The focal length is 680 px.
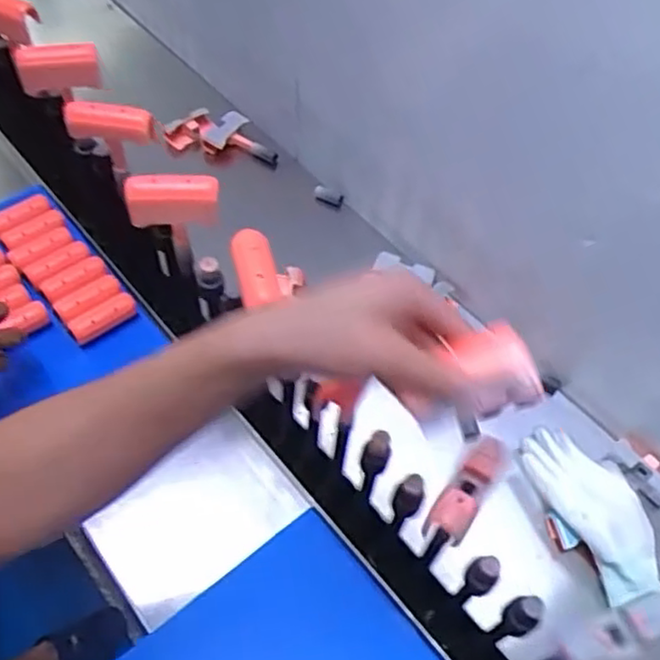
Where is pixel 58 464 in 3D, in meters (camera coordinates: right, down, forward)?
(-0.163, 0.081, 0.407)

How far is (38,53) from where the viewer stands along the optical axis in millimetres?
639

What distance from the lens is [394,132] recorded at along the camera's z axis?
2.912 ft

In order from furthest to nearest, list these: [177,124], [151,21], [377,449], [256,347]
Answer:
[151,21] → [177,124] → [377,449] → [256,347]

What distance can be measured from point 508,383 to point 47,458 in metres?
0.278

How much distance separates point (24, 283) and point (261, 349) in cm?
49.5

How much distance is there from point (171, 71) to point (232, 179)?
250 mm

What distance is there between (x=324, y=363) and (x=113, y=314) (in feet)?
1.452

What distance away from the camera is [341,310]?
388mm

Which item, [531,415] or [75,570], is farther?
[75,570]

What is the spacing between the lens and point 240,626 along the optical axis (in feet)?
2.111

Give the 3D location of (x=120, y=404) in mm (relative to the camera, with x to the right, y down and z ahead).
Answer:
(-124, 44, 403)

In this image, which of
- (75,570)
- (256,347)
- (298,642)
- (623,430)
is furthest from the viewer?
(75,570)

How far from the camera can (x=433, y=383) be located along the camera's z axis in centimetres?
38.8

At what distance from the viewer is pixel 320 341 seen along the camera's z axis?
0.382 metres

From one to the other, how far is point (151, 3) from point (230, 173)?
0.402 m

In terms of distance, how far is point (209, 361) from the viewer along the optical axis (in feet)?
1.281

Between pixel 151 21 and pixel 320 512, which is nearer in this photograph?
pixel 320 512

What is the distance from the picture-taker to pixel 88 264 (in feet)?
2.583

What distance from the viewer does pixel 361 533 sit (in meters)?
0.675

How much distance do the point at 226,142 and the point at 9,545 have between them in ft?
2.206

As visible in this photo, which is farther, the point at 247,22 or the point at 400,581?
the point at 247,22

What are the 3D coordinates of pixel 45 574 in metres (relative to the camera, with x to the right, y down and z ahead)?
(-0.590, 0.507, 1.408)
